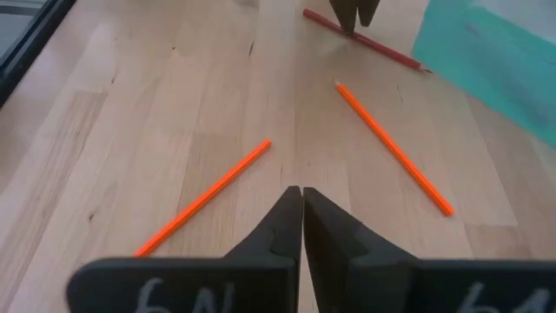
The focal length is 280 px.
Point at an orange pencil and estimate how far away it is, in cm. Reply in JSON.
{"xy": [431, 191], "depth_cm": 23.9}
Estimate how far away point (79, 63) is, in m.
0.307
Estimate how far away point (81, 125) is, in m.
0.265
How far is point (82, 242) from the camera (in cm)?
21.0
